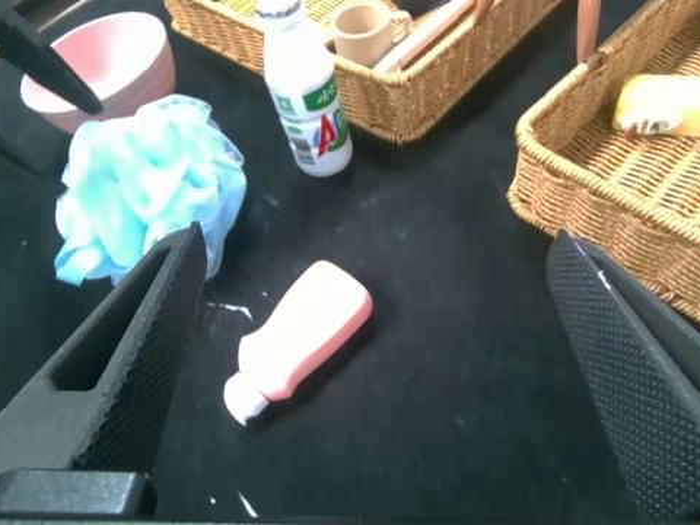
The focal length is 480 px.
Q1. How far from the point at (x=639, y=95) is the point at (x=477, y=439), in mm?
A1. Straight line: 270mm.

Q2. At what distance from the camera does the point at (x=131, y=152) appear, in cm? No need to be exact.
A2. Approximately 33cm.

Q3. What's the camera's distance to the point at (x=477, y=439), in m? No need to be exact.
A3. It's 0.28m away.

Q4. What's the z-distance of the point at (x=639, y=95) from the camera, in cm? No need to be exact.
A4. Roughly 34cm from the viewpoint.

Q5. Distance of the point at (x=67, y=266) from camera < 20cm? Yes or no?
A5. No.

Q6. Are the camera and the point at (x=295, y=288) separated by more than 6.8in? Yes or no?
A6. Yes.

